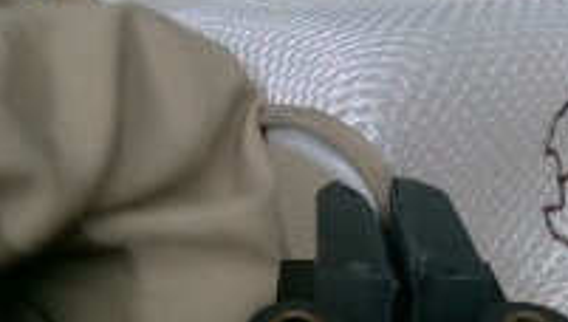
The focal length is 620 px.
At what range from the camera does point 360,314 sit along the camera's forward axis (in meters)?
0.079

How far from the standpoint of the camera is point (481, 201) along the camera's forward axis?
163 mm

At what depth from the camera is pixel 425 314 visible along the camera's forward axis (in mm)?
78

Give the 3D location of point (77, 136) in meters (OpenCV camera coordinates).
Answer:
(-0.043, -0.005, 0.132)

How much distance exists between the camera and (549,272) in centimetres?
16.7

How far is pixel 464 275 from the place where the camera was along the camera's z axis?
0.078 meters

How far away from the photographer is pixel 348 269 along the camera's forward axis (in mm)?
80

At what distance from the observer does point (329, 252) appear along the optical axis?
8.5cm

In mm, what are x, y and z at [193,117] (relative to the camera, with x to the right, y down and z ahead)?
(-20, -10, 141)

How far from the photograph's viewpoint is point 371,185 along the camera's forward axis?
0.384ft

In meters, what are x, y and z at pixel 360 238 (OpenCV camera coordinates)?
(0.011, 0.011, 0.089)

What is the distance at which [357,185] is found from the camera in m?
0.120
